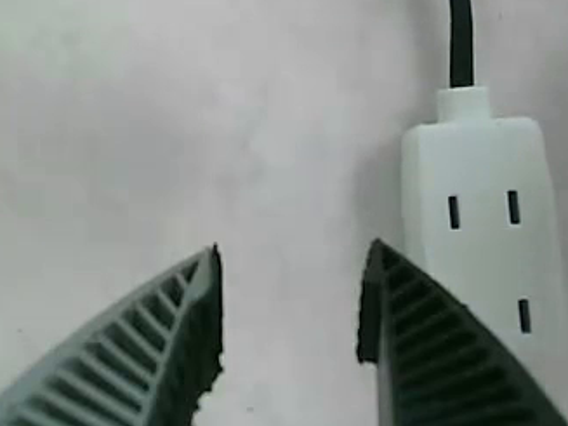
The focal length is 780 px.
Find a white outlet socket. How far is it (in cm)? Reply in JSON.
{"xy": [483, 240], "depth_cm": 15.7}
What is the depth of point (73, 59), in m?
0.18
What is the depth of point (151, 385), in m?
0.10
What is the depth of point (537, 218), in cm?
15.6
